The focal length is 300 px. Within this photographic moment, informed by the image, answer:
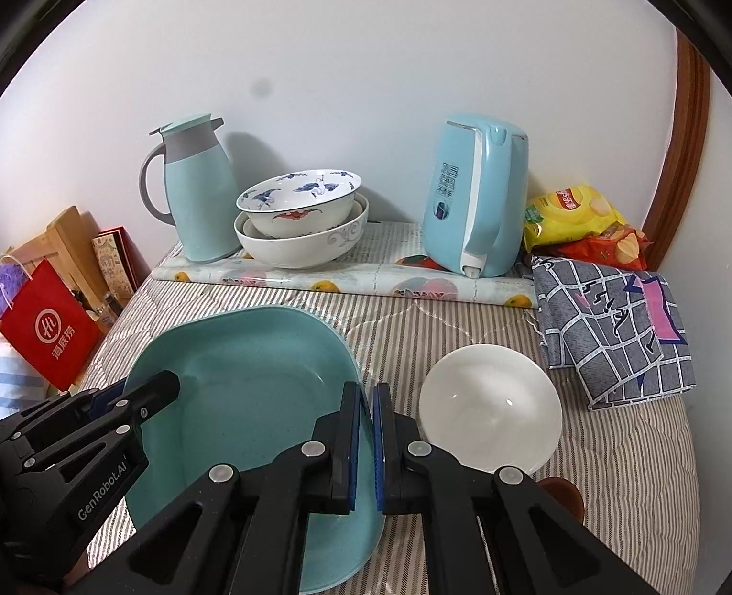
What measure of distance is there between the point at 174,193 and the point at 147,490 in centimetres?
41.1

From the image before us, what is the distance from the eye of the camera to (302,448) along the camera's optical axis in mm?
73

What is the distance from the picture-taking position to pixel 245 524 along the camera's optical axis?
55mm

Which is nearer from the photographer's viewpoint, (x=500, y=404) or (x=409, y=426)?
(x=409, y=426)

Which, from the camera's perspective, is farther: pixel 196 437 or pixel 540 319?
pixel 540 319

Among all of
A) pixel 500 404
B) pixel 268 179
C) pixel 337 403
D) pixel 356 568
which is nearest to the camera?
pixel 356 568

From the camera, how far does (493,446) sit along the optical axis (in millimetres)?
224

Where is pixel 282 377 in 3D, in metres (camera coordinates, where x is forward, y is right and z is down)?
(0.148, -0.044, 0.042)

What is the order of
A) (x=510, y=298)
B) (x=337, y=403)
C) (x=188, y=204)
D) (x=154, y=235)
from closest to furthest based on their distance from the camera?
(x=337, y=403) < (x=510, y=298) < (x=188, y=204) < (x=154, y=235)

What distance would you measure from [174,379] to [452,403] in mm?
219

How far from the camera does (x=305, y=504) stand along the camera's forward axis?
58 mm

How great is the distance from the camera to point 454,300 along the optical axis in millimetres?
353

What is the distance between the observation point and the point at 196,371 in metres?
0.15

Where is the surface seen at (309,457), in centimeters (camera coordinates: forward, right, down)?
(7.0, -1.5, 4.3)

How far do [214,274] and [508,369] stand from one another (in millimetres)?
398

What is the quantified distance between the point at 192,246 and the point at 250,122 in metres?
0.23

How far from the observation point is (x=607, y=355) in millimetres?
217

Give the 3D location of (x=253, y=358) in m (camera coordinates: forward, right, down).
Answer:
(0.152, -0.062, 0.033)

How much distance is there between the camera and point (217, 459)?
130 mm

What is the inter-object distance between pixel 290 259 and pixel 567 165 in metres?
0.47

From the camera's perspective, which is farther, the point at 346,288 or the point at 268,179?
the point at 268,179

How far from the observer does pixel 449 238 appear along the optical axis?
1.189 feet

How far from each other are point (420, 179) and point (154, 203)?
58.7cm
